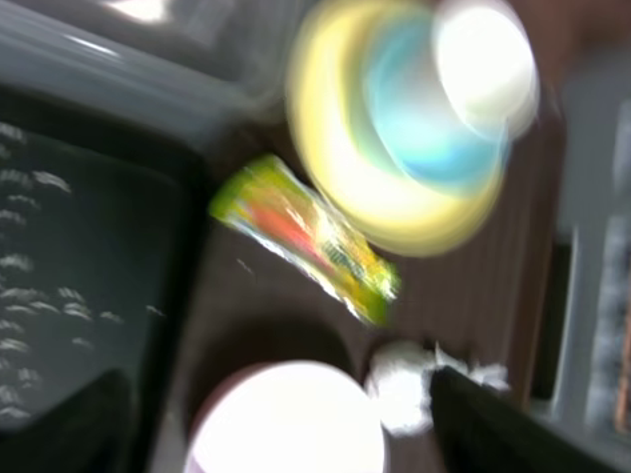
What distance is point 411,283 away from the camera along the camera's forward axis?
1.108 feet

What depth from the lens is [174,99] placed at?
0.251 metres

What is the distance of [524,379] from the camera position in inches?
14.82

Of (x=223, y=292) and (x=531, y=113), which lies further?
(x=531, y=113)

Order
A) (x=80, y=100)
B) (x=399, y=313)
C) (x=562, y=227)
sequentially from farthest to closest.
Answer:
(x=562, y=227), (x=399, y=313), (x=80, y=100)

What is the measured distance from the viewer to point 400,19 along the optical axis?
0.327 m

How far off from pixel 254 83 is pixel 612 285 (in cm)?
30.9

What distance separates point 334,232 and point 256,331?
84 millimetres

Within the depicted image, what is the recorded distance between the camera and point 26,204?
21.9cm

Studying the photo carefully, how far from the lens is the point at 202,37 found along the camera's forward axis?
26.6cm

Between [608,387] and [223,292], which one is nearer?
[223,292]

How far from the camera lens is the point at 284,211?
284mm

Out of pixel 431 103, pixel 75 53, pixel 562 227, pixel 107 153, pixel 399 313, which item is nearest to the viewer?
pixel 75 53

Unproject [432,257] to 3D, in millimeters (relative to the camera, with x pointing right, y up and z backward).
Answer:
(90, -17, -348)

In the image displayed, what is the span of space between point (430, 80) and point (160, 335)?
21.6cm

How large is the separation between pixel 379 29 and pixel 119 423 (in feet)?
1.029

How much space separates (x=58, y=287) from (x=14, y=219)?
0.140 ft

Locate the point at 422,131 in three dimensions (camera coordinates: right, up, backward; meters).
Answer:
(0.067, 0.067, -0.282)

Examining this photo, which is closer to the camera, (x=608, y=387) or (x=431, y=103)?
(x=431, y=103)

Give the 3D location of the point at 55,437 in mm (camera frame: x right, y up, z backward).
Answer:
(-39, -30, -61)

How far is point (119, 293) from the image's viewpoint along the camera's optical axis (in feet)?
0.786

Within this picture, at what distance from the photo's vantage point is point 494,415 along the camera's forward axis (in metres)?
0.073

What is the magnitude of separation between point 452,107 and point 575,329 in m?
0.227
